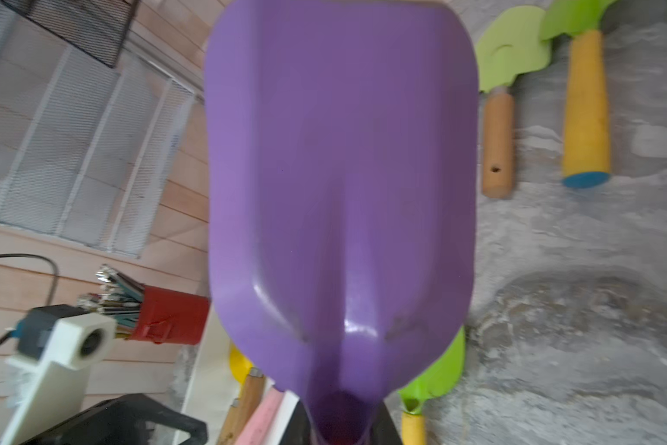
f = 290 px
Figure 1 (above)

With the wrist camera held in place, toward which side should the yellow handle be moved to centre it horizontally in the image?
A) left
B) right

A

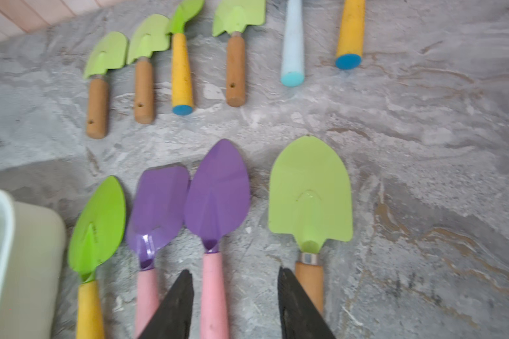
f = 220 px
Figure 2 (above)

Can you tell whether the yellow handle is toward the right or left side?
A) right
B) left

B

